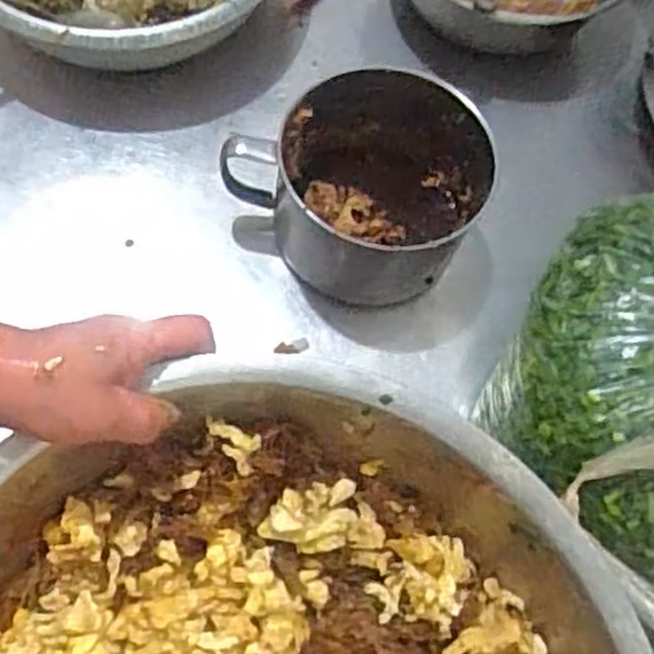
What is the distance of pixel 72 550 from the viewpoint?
428 millimetres

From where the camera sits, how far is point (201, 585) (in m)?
0.433

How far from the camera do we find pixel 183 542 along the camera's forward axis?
1.449ft

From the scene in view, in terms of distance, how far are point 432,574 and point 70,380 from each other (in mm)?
233

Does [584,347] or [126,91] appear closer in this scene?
[584,347]

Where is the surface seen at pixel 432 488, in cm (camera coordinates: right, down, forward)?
(6.1, 9.5, 46.8)

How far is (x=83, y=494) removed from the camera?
435 mm

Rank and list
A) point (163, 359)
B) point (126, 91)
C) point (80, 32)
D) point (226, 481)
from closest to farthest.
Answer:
point (163, 359) < point (226, 481) < point (80, 32) < point (126, 91)

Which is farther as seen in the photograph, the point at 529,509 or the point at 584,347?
the point at 584,347

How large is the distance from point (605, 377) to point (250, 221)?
0.279m

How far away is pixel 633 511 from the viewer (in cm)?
42.7

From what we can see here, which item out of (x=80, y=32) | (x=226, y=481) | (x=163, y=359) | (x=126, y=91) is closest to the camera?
(x=163, y=359)

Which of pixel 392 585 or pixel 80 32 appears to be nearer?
pixel 392 585

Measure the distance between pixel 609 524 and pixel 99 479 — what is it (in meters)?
0.284

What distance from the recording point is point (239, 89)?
644 mm

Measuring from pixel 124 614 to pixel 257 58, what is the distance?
471mm

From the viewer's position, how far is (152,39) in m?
0.542

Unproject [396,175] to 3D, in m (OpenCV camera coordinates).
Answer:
(0.053, -0.117, 0.593)

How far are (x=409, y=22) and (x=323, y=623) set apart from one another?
1.585 feet

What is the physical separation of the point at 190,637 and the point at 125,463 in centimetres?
10.1

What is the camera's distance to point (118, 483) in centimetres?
44.1

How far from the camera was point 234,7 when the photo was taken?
0.555 meters

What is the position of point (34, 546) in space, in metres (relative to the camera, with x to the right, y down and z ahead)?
(-0.167, 0.126, 0.432)
